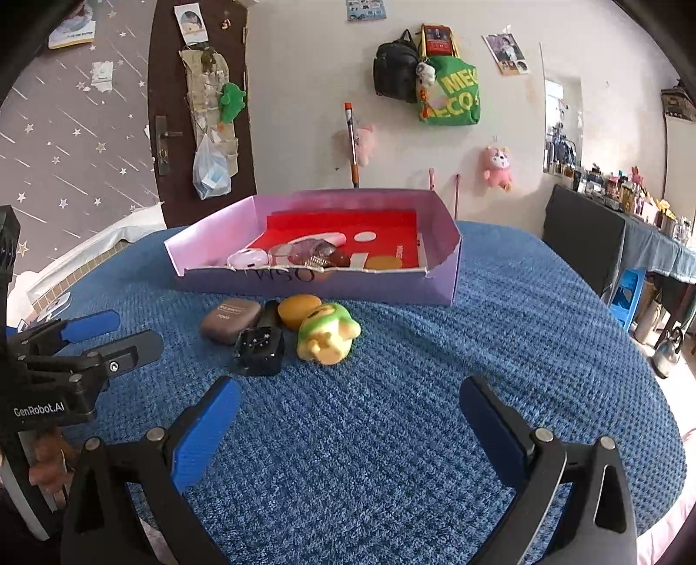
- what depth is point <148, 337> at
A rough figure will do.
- 5 inches
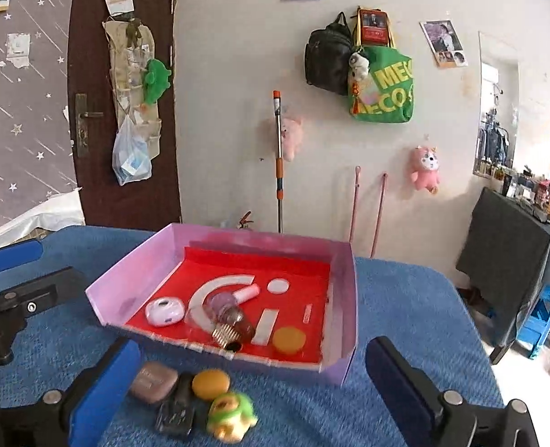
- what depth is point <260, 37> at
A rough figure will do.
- 49 inches
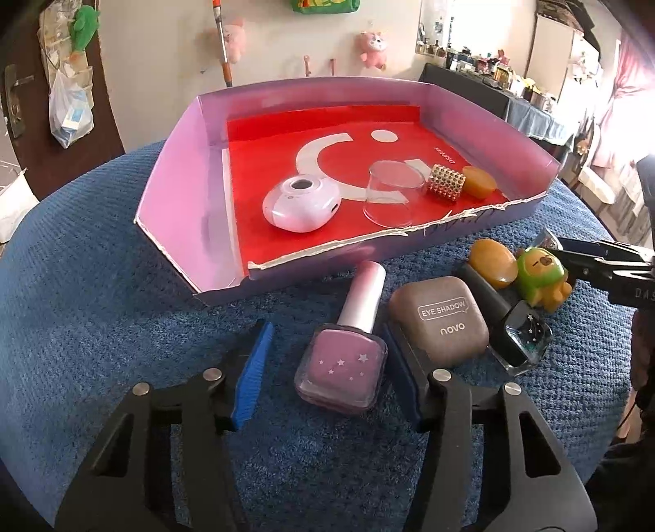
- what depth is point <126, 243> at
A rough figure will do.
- 6 inches
